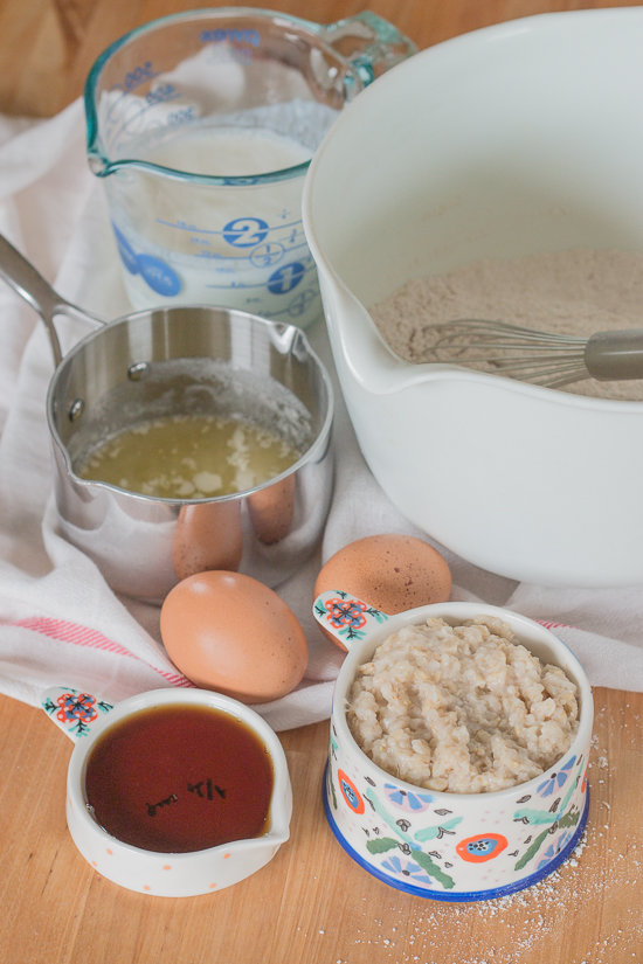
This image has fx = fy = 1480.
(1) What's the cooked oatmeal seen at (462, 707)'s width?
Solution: That'd be about 0.076 m.
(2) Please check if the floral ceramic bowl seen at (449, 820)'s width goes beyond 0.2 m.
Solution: no
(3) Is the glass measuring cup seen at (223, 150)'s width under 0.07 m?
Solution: no
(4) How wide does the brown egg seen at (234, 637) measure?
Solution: Roughly 0.043 m.
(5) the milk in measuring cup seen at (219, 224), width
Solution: About 0.108 m.
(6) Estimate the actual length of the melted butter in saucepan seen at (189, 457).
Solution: About 0.091 m.
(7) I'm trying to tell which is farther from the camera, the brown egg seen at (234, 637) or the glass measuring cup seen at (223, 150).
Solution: That would be the glass measuring cup.
